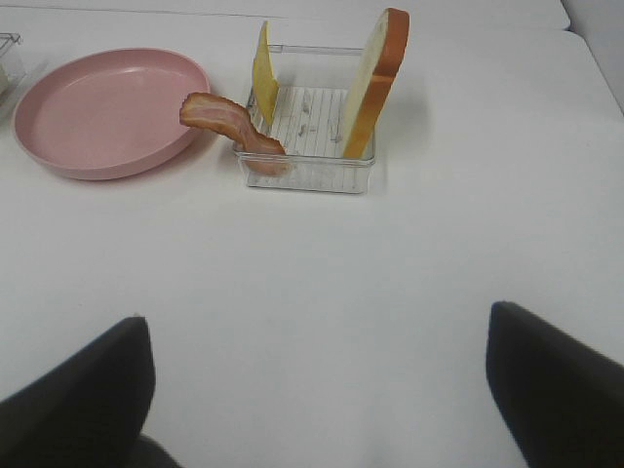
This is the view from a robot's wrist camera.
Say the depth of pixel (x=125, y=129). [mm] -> About 526 millimetres.
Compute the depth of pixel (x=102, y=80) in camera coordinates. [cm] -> About 58.2 centimetres.
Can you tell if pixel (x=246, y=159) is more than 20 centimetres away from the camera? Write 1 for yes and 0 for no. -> 1
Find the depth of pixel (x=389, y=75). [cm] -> About 41.0 centimetres.
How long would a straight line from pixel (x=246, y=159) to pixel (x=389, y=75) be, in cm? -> About 14.5 centimetres.
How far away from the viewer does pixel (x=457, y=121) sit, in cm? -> About 53.2 centimetres.
